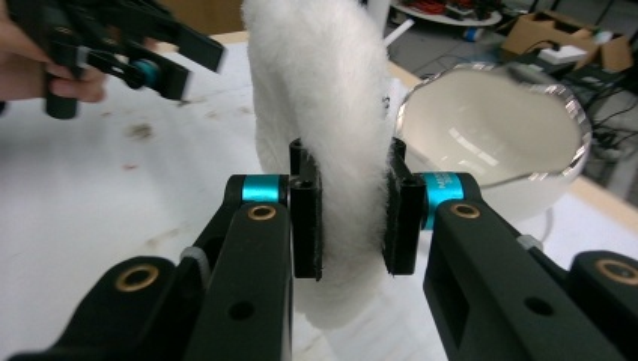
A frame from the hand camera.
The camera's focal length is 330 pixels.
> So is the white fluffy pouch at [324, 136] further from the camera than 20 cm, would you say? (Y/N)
N.
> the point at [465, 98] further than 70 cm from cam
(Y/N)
N.
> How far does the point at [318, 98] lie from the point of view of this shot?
Approx. 9.5 cm.
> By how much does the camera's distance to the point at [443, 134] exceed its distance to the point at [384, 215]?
Approx. 18.4 cm.
